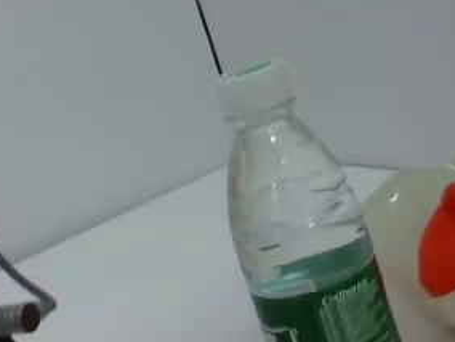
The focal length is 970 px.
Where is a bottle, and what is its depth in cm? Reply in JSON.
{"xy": [318, 280], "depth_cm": 41.6}
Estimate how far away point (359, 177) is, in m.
0.840
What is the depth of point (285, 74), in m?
0.429
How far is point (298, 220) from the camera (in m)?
0.417
